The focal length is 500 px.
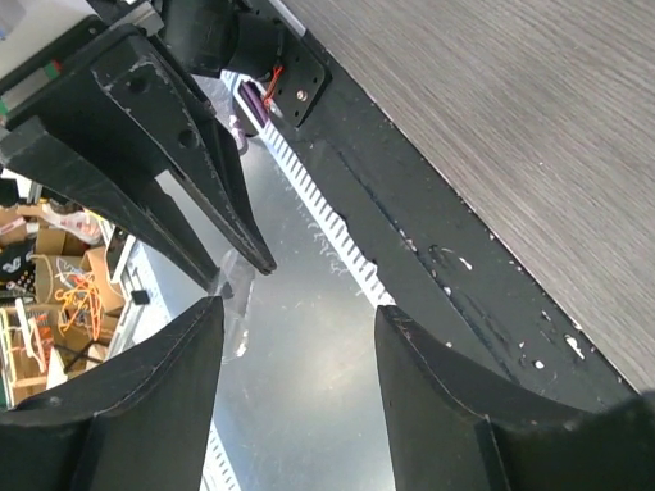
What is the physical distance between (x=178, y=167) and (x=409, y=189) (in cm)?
25.3

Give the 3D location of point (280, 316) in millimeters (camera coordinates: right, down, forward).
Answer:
(-53, 78, 559)

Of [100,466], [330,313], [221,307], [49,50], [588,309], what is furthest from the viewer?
[330,313]

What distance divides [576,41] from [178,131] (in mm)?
267

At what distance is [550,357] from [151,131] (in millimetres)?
290

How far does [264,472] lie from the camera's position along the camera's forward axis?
0.586m

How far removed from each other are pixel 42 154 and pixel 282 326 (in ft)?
1.308

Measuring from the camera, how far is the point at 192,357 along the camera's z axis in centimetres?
10.8

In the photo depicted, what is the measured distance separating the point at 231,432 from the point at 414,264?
0.366 m

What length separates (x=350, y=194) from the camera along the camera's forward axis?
1.555 feet

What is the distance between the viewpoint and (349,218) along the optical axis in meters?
0.476

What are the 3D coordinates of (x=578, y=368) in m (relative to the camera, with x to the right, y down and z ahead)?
(0.163, 0.080, 0.330)

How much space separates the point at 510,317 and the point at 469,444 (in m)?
0.321

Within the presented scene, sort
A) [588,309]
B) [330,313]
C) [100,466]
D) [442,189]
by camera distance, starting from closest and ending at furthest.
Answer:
[100,466] → [588,309] → [442,189] → [330,313]

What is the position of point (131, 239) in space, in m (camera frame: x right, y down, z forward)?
(-0.335, -0.011, 0.841)

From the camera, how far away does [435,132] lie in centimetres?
40.7

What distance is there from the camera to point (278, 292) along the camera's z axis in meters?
0.559

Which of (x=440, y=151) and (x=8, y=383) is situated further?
(x=8, y=383)

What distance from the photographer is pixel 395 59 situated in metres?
0.435

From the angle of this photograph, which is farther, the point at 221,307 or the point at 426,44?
the point at 426,44

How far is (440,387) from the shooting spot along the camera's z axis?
0.263ft

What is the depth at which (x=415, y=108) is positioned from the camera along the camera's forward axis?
420mm

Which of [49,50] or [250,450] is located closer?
[49,50]
